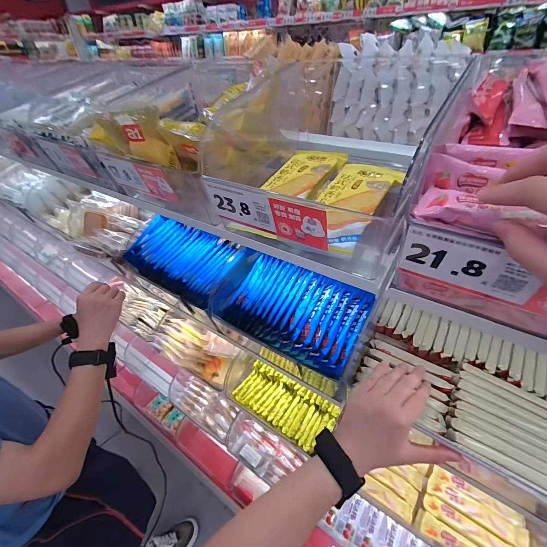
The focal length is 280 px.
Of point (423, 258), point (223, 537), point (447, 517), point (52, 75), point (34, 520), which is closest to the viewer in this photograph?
point (423, 258)

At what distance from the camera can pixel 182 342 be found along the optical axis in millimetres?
687

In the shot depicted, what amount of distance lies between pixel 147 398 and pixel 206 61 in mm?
1188

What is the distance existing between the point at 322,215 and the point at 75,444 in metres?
0.555

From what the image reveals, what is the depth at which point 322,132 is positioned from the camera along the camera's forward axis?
612 mm

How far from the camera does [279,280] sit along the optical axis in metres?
0.455

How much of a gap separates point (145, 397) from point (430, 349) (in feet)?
3.689

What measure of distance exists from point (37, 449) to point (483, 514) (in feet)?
2.458

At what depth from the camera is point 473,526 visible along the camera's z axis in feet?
1.526

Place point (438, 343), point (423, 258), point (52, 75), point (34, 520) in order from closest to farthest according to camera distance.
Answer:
1. point (423, 258)
2. point (438, 343)
3. point (34, 520)
4. point (52, 75)

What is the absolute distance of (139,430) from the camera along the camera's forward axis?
1.248 meters

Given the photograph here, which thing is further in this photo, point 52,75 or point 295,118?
point 52,75

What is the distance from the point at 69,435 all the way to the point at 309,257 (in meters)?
0.497

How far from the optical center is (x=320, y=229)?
0.296 meters

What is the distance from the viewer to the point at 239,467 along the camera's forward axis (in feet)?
2.891

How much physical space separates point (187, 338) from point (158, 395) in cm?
63.9

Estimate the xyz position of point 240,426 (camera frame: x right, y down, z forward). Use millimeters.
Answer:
(-98, 450, 811)

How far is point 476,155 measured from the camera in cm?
23.9

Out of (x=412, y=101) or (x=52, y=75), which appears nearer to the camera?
(x=412, y=101)

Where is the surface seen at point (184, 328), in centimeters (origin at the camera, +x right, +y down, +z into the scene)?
(-23.0, 14.2, 71.4)

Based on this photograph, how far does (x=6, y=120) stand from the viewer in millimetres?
625

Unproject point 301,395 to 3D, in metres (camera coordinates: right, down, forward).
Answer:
(0.063, 0.278, 0.629)
